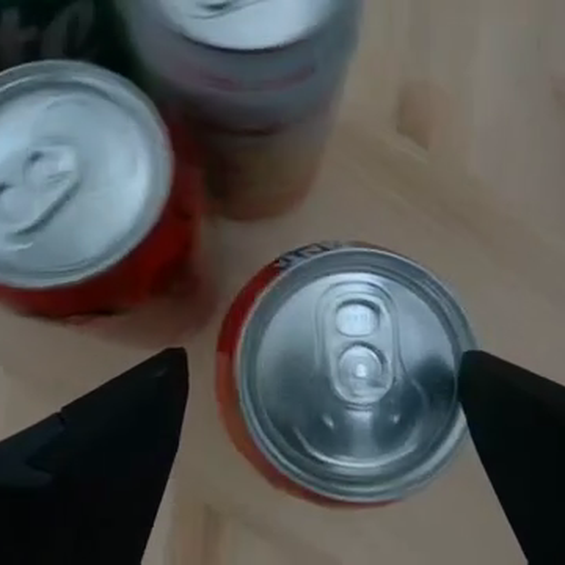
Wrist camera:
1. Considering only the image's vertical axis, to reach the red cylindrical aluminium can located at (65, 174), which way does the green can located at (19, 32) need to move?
down
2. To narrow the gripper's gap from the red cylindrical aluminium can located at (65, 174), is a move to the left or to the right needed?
left
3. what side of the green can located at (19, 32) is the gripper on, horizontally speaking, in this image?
right
